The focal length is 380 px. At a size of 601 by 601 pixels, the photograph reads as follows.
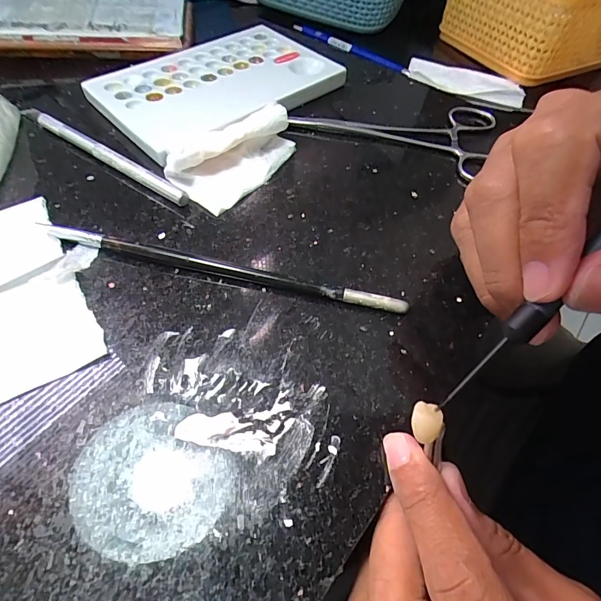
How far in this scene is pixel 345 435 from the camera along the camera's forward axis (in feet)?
0.451

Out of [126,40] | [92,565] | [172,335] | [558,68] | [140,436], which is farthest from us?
[558,68]

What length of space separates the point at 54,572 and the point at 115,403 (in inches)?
1.99

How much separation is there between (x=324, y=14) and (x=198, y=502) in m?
0.435

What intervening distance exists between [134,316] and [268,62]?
0.217 m

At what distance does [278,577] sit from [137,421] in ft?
0.226

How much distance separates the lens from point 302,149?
0.233m

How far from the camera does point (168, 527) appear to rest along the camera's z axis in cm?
11.9

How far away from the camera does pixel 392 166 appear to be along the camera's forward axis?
0.227 metres

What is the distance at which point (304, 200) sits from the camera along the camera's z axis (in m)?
0.207

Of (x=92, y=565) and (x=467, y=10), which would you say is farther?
(x=467, y=10)

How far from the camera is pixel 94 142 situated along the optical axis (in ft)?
0.705

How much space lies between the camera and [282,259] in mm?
182

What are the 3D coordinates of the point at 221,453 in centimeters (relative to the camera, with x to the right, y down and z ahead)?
(-2.7, 5.3, 13.2)

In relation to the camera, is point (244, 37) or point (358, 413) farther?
point (244, 37)

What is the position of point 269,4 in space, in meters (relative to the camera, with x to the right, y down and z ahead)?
(-0.032, -0.311, 0.399)

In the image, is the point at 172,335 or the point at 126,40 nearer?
the point at 172,335

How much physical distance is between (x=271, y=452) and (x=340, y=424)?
26mm

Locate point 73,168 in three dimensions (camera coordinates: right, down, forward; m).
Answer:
(-0.127, -0.074, 0.213)

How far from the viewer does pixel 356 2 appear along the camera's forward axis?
35.4 cm

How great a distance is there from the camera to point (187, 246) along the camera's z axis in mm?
185

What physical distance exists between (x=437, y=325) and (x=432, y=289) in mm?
19

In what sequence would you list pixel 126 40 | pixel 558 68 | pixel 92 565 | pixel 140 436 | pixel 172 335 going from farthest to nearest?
pixel 558 68, pixel 126 40, pixel 172 335, pixel 140 436, pixel 92 565
